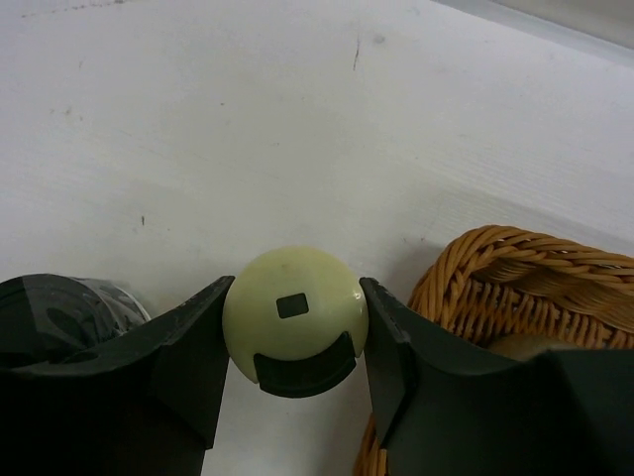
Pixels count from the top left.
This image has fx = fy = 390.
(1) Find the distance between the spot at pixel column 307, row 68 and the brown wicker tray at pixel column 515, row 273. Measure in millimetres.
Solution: 187 mm
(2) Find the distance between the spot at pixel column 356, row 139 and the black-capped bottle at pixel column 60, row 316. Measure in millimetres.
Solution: 197 mm
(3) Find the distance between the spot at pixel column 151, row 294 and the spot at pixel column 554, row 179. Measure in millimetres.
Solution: 269 mm
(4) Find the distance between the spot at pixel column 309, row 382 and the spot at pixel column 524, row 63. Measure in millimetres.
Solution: 274 mm
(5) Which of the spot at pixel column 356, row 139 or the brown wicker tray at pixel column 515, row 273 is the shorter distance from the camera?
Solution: the brown wicker tray at pixel column 515, row 273
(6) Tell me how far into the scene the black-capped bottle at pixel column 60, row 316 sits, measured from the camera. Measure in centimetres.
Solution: 12.3 cm
